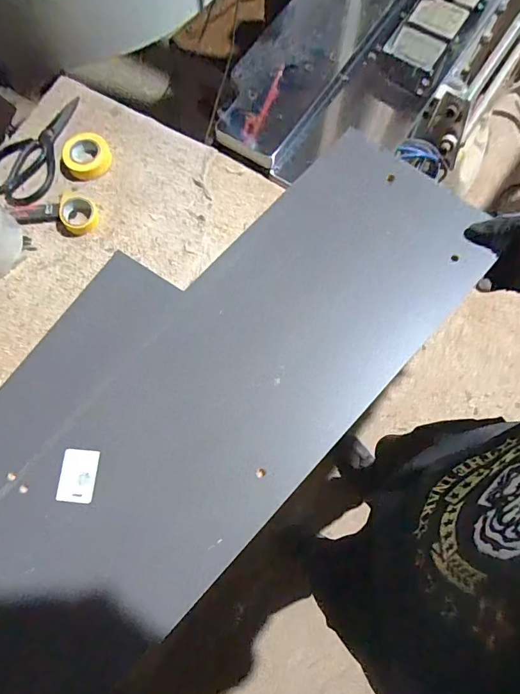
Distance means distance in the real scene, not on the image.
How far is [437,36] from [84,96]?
588 mm

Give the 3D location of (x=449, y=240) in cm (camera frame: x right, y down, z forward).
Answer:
(23.9, -12.3, 58.8)

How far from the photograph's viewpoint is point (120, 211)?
2.143 ft

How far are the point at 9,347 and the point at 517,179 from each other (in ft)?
7.679

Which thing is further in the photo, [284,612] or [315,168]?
[284,612]

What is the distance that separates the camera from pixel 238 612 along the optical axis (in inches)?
48.35

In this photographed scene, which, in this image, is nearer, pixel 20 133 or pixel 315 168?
pixel 315 168

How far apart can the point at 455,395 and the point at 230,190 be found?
1.253 meters

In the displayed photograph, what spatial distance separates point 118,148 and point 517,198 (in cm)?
188.9

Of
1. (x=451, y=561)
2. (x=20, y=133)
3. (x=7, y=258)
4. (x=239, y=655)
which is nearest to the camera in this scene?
(x=451, y=561)

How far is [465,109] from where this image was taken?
32.28 inches

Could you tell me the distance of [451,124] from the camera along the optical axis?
2.755 ft

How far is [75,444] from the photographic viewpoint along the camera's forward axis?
49.0cm

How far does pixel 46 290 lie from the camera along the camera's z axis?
605 millimetres

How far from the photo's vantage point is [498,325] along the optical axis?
1836 millimetres

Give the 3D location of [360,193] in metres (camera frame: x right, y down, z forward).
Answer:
(0.131, -0.190, 0.621)

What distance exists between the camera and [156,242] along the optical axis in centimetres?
63.5

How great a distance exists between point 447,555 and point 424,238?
17.02 inches

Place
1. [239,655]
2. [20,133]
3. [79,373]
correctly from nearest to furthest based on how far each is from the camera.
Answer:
[79,373] < [20,133] < [239,655]

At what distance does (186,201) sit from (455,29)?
55.8 cm

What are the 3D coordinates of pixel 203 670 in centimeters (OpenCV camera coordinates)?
(-17.5, 100.9, 113.8)

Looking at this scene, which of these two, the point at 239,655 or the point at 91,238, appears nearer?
the point at 91,238

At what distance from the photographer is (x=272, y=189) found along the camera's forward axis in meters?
0.676
